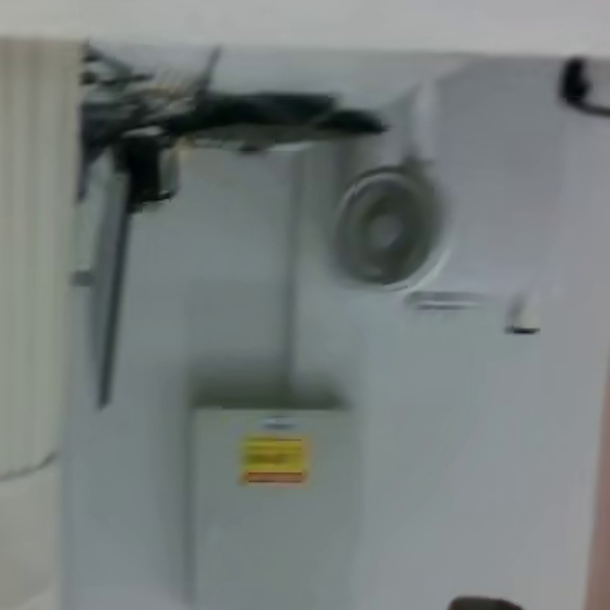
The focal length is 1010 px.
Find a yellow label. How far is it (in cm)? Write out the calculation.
Pixel: (272, 459)
Endpoints: (242, 458), (307, 458)
Size in pixels = 307 - 242 = 65 px
True size ≈ 19.4 cm
Depth = focal length · true size / size in pixels = 1010 · 19.4 / 65 = 301.4 cm
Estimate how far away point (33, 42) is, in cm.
70.4
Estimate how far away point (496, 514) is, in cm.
305.4
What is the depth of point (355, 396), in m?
2.999
